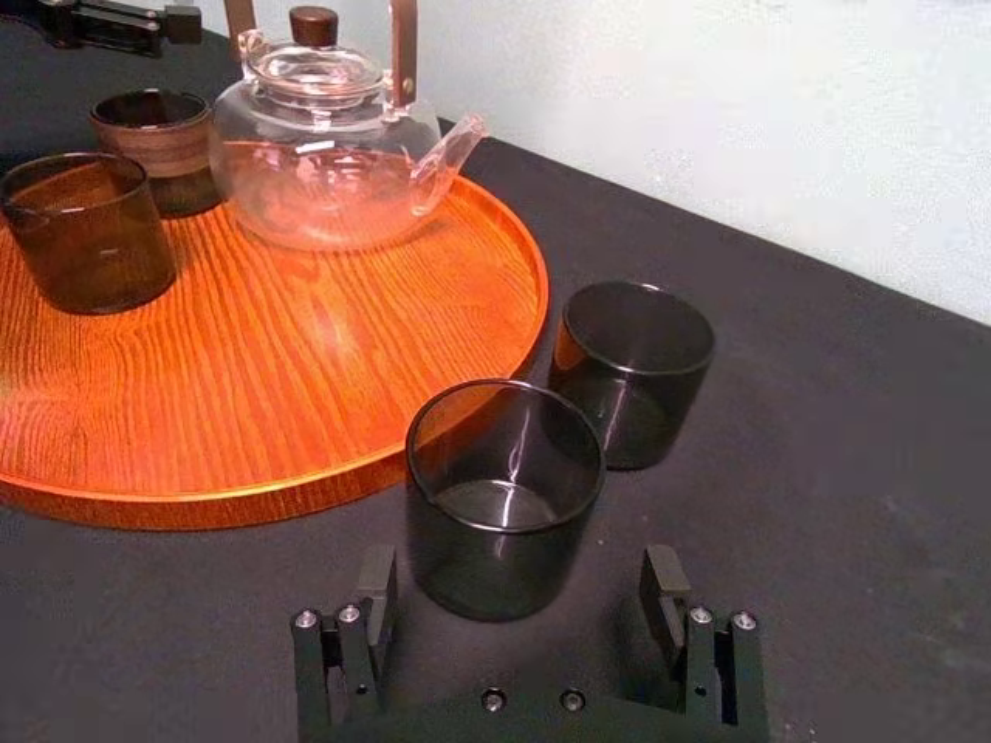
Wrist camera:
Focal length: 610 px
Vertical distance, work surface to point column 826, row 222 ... 2 centimeters.
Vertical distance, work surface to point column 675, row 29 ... 11 centimeters.
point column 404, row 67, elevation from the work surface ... 11 centimeters.
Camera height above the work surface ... 20 centimeters.
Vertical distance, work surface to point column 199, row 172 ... 3 centimeters.
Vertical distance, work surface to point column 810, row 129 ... 8 centimeters.
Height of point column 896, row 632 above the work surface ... 0 centimeters.
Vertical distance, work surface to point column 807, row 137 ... 7 centimeters.
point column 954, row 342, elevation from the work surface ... 0 centimeters.
